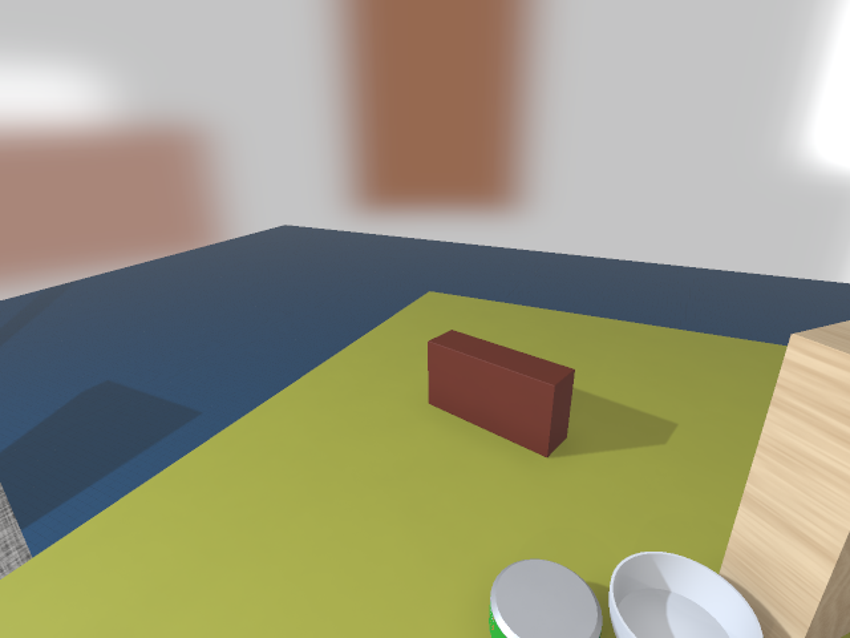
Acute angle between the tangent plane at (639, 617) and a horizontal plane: 0 degrees
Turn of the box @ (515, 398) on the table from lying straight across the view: 41 degrees
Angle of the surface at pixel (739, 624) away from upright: 12 degrees
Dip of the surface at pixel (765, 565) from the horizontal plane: 90 degrees
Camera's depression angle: 22 degrees
